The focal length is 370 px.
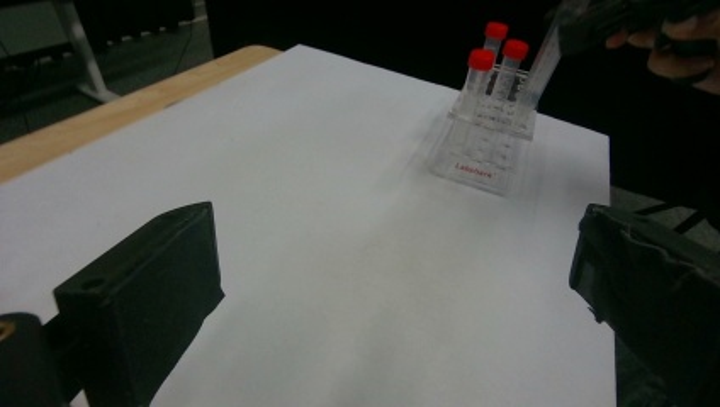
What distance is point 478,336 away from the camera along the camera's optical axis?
25.7cm

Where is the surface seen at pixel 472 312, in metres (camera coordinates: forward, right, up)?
(0.270, 0.083, -0.080)

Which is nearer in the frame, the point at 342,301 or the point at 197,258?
the point at 197,258

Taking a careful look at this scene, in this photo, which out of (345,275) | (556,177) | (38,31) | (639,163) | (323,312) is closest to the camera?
(323,312)

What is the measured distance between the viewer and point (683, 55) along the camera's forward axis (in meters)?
0.29

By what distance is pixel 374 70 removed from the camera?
1.923 feet

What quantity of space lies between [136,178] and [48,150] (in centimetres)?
14.0

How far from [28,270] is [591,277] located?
34.1 cm

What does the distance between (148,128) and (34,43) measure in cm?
146.8

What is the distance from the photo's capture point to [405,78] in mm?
576

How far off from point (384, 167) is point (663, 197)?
4.084 feet

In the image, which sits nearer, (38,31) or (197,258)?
(197,258)

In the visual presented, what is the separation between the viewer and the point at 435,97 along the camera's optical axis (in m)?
0.54

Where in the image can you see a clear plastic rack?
(484,144)

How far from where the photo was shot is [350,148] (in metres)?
0.42

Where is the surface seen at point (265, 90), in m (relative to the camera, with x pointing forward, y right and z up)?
(0.501, -0.128, 0.155)

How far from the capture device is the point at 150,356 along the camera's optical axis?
66 millimetres

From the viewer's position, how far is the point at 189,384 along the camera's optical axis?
21.6cm
